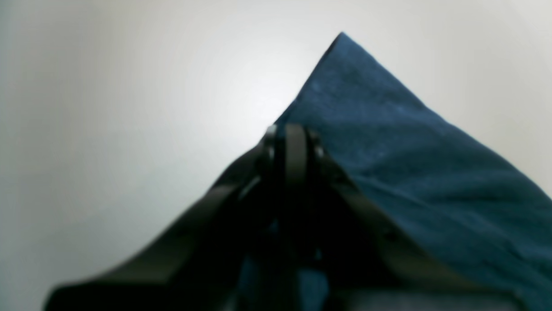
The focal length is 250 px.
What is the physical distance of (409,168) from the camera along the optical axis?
0.546 feet

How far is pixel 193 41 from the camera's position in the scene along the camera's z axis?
14.2 cm

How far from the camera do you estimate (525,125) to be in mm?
200

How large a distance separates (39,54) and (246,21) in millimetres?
107

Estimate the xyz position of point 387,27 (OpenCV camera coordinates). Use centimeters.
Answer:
(8.4, -9.7, 18.2)

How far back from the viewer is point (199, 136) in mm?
133

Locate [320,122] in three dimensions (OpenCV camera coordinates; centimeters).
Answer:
(2.9, -2.1, 15.8)

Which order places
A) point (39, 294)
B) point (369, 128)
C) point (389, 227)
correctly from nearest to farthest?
1. point (389, 227)
2. point (39, 294)
3. point (369, 128)

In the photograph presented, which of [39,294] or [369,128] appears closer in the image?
[39,294]

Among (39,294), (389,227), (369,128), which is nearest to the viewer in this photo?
(389,227)

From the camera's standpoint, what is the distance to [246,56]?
148mm

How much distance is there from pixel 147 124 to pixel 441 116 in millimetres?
197

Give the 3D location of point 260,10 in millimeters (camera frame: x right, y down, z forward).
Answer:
(-10, -92, 157)

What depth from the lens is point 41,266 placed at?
0.105 m

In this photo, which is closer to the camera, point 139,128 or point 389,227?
point 389,227

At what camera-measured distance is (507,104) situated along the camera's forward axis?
0.199m

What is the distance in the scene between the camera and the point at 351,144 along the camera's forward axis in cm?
16.0

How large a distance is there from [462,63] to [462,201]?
0.113 meters

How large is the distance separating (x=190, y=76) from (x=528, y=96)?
28.2cm

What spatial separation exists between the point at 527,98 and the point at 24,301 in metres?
0.362

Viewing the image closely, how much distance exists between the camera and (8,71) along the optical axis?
117mm

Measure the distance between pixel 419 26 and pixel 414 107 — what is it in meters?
0.070

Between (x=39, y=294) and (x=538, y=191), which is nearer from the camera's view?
(x=39, y=294)
